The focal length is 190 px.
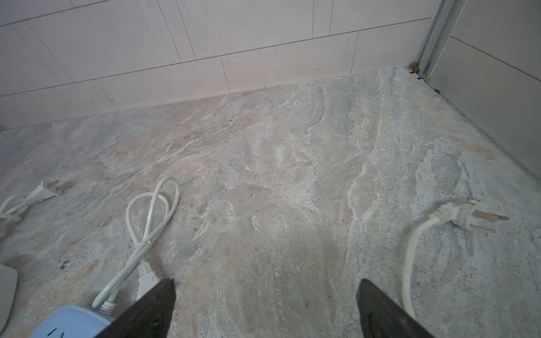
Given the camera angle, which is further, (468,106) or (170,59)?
(170,59)

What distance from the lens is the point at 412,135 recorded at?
0.30 meters

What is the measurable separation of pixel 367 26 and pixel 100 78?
2.124ft

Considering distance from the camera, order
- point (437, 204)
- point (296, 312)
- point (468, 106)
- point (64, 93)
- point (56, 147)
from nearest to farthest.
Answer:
point (296, 312) < point (437, 204) < point (468, 106) < point (56, 147) < point (64, 93)

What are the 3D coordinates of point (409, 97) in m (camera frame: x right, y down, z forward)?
(0.280, -0.149, 0.357)

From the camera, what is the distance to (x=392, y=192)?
24.3 cm

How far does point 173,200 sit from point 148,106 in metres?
0.34

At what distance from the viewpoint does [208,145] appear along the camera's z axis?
360 millimetres

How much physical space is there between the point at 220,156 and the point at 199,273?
182 mm

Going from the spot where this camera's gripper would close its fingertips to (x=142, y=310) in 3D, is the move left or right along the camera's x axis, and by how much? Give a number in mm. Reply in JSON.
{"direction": "left", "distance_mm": 43}

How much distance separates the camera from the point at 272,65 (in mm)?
462

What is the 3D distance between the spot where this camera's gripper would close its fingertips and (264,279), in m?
0.12

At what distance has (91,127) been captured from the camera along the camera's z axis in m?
0.48

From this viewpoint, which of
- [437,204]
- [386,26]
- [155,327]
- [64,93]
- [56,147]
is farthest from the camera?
[64,93]

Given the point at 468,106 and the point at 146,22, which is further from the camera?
the point at 146,22

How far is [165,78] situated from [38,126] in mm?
402

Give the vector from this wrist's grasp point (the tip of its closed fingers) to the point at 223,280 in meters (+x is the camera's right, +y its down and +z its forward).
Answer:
(-0.039, 0.051, 0.115)

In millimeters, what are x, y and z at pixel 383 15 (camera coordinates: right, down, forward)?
(253, -321, 393)

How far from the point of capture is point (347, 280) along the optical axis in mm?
191

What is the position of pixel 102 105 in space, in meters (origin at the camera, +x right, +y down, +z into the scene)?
(-0.448, -0.204, 0.540)

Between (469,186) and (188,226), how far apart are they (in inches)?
14.08

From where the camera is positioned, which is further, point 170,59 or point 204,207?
point 170,59

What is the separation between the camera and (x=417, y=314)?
0.17 m

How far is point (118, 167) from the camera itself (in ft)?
1.19

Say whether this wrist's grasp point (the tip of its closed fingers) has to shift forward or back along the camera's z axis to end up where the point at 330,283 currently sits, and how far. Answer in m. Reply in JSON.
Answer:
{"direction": "forward", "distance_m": 0.098}

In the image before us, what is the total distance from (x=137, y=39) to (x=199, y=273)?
495 mm

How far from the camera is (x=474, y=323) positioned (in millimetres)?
158
